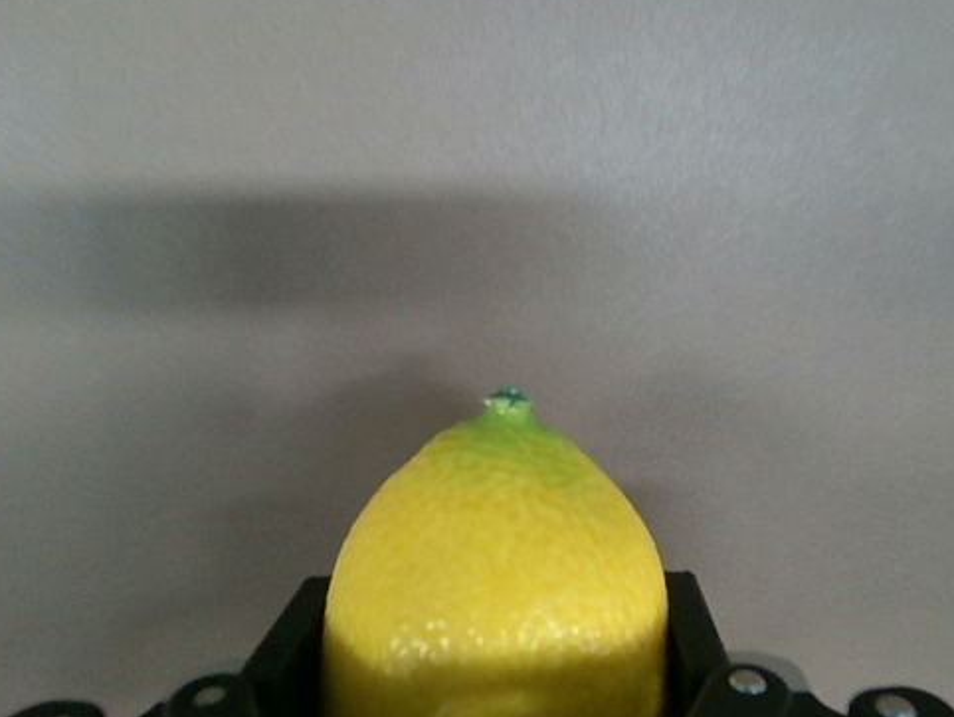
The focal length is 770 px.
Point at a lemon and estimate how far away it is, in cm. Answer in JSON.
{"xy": [495, 626], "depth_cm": 11.0}
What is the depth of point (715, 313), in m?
0.202
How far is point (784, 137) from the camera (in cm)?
19.6
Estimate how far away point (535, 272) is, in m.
0.198
